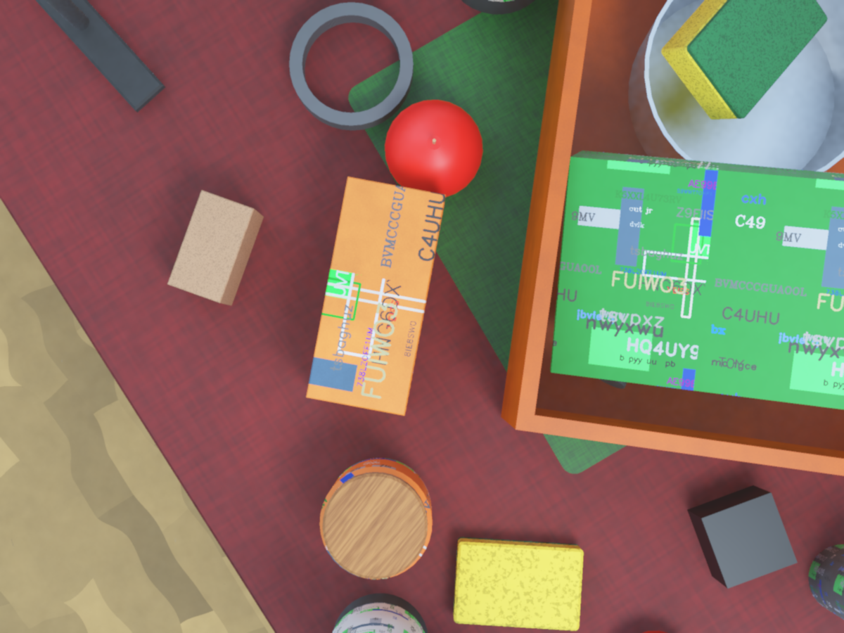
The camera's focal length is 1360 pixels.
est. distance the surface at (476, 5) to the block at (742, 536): 0.45 meters.
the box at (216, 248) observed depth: 1.01 meters.
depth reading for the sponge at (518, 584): 1.04 meters.
